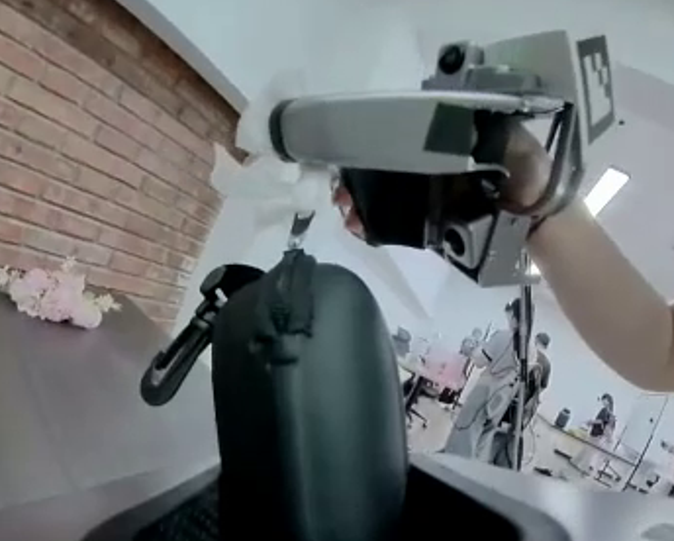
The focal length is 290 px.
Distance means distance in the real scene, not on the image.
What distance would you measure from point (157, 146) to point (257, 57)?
15.07 inches

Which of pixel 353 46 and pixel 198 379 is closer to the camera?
pixel 198 379

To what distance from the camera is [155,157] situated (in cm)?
75.5

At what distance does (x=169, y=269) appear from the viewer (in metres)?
0.90

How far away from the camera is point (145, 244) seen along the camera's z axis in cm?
80.7

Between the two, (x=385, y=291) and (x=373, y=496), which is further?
(x=385, y=291)

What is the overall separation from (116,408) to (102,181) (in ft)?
2.05

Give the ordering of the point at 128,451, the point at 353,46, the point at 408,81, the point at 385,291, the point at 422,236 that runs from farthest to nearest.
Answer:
the point at 385,291 → the point at 408,81 → the point at 353,46 → the point at 128,451 → the point at 422,236

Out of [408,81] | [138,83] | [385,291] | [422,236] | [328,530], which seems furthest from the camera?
[385,291]

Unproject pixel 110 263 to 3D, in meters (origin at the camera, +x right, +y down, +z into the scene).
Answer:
(-0.638, -0.037, 0.720)

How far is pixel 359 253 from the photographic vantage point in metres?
2.23

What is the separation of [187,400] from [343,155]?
0.47m

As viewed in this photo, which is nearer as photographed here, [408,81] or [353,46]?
[353,46]

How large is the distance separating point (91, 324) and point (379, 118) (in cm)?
62.0

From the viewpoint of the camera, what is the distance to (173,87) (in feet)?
2.37

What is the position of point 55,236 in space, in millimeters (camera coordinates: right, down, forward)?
(-690, -110, 569)

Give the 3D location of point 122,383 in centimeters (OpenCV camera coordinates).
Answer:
(-32.4, 16.1, 36.3)

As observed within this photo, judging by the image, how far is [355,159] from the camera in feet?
0.34

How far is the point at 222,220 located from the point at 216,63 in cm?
49.5

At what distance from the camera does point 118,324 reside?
1.817 feet

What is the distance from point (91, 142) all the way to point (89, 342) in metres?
0.51

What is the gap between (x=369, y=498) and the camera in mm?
78

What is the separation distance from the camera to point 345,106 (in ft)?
0.32
